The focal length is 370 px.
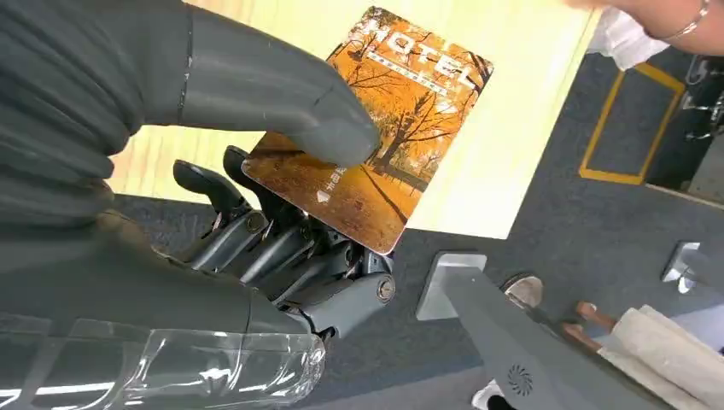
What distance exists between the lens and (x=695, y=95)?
200.6cm

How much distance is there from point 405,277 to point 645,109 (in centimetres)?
152.0

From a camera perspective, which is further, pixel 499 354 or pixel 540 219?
pixel 540 219

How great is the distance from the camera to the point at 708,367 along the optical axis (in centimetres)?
168.7

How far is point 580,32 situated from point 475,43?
0.496 ft

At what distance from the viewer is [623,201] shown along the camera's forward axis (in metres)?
2.090

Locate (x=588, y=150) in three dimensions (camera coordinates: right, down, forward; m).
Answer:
(1.083, -0.274, 1.756)

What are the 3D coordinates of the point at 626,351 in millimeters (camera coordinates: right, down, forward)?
(1449, 789, 2007)

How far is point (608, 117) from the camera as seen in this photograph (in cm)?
173.1

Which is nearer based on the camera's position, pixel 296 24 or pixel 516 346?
pixel 296 24

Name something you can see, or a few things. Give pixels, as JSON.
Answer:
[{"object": "orange hotel card", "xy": [413, 130]}]

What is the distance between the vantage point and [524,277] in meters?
1.854

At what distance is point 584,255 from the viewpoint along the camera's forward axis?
82.88 inches

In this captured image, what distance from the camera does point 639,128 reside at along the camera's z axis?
6.216 ft

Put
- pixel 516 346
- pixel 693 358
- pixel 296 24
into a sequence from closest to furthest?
1. pixel 296 24
2. pixel 516 346
3. pixel 693 358

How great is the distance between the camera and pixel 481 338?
132.8 centimetres

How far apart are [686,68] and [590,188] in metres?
0.803

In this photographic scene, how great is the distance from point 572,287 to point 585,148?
89.7 cm
